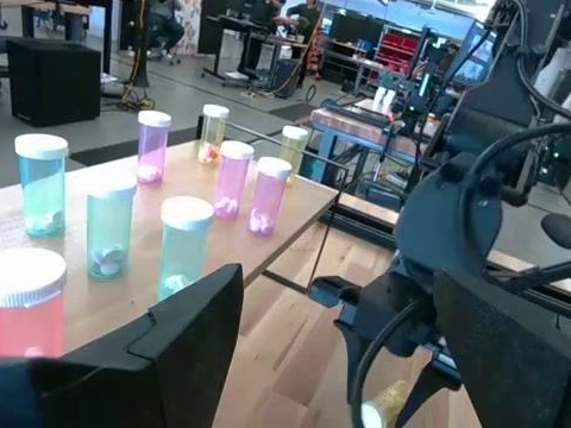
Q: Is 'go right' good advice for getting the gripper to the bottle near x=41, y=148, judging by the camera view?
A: no
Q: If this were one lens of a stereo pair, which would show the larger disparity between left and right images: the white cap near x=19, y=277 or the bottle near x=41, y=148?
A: the white cap
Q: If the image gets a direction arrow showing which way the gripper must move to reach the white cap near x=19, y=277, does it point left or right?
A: left
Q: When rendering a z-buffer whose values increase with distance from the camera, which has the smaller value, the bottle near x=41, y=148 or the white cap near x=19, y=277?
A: the white cap
